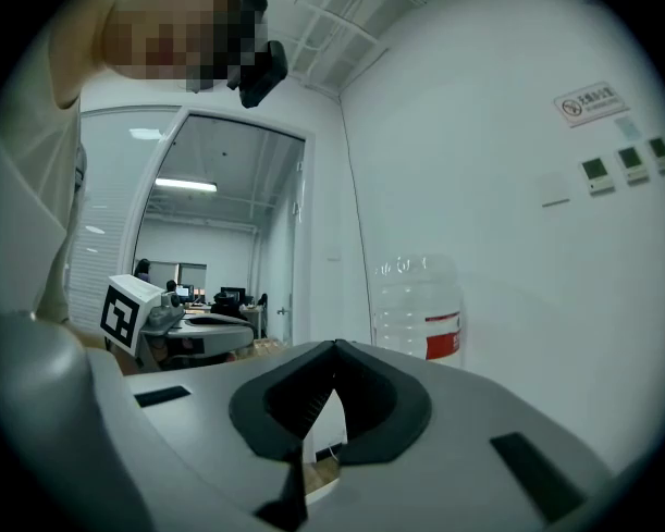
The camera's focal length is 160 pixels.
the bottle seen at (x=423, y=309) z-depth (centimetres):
34.4
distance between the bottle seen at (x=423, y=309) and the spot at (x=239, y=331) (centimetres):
36.2
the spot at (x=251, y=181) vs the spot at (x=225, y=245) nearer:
spot at (x=251, y=181)
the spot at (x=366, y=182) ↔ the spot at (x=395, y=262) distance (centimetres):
67.5
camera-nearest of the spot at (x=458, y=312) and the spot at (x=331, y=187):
spot at (x=458, y=312)
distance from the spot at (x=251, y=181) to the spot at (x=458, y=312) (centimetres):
423.5
